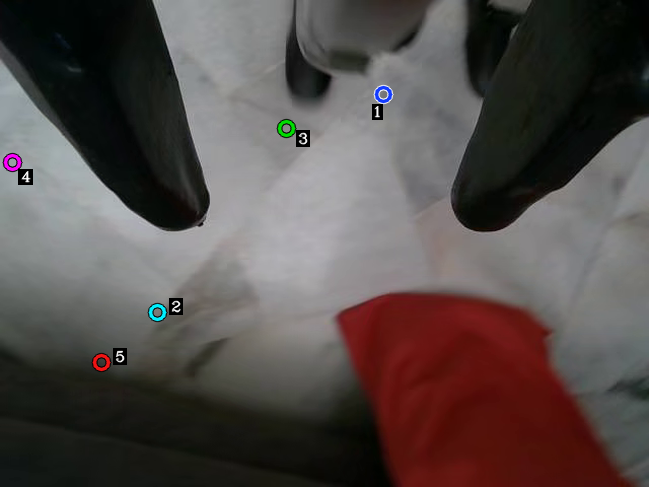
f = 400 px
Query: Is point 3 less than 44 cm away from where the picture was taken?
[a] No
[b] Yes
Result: [a] No
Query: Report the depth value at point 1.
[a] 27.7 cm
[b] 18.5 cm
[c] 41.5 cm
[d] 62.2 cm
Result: [d] 62.2 cm
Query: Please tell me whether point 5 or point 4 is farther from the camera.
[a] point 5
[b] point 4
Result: [a] point 5
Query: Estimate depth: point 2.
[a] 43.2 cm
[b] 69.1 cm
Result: [b] 69.1 cm
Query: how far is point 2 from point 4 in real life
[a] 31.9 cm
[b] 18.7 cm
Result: [a] 31.9 cm
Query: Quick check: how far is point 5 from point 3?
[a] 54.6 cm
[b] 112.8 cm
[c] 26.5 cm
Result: [a] 54.6 cm
